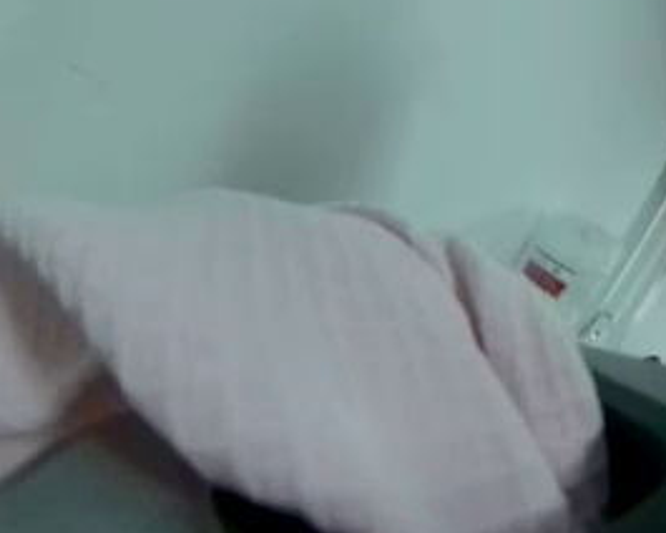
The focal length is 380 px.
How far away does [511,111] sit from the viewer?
82.3 centimetres

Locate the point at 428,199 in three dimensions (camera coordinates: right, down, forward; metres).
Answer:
(0.222, -0.153, 0.872)

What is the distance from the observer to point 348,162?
0.716 meters

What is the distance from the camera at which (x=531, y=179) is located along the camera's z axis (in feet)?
3.394

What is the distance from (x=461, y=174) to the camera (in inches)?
34.55

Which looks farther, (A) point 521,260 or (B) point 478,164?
(A) point 521,260

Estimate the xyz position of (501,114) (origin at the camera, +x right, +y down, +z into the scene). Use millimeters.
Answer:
(406, -368, 815)

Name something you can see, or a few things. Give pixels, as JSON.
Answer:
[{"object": "pink cloth", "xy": [267, 350]}]

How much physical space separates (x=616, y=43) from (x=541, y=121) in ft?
1.452

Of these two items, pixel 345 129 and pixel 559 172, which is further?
pixel 559 172

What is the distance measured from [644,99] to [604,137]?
35.5 cm

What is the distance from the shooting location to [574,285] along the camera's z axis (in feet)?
3.323

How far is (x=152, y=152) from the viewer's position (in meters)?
0.558

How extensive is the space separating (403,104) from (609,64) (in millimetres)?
844

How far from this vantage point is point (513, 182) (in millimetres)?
997

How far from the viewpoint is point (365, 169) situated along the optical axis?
2.446ft

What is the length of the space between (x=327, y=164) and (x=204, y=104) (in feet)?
0.811

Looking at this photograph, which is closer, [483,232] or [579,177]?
[483,232]
